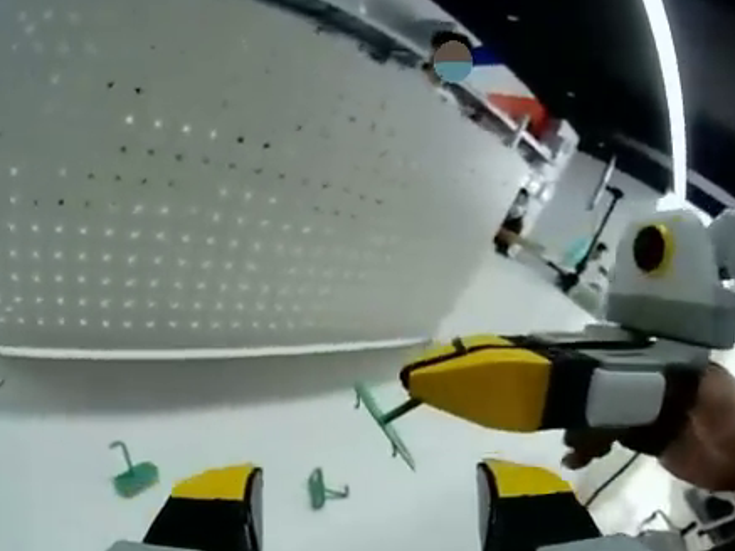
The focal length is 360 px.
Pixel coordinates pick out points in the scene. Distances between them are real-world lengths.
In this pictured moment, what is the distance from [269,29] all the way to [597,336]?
32.5 centimetres

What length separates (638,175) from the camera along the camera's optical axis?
424.5 centimetres

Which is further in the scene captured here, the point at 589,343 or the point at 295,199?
the point at 295,199

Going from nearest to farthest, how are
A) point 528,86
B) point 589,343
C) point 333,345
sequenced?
1. point 589,343
2. point 333,345
3. point 528,86

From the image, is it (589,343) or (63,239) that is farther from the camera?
(63,239)

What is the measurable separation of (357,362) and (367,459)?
0.18 m

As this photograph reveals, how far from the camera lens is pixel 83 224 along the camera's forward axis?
0.791 ft

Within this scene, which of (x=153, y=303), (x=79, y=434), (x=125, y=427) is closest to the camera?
(x=79, y=434)

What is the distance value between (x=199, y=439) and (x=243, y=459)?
0.156 feet

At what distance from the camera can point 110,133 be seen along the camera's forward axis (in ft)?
0.72

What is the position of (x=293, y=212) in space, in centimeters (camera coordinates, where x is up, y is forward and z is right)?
(6.6, 36.4, -7.7)

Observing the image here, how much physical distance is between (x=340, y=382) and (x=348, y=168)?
0.902 feet

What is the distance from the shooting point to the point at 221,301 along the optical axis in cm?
37.2

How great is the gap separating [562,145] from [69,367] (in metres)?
5.34

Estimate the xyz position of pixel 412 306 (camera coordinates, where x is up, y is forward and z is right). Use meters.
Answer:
(-0.050, 0.574, 0.073)

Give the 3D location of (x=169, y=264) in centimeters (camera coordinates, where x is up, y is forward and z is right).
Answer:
(1.3, 31.4, -19.5)

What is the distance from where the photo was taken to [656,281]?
0.13m

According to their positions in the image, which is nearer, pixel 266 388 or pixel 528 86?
pixel 266 388

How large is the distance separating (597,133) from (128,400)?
5530mm

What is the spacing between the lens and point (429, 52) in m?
2.35

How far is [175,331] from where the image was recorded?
35.7 cm

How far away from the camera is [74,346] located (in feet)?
0.94

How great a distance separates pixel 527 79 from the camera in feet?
11.71
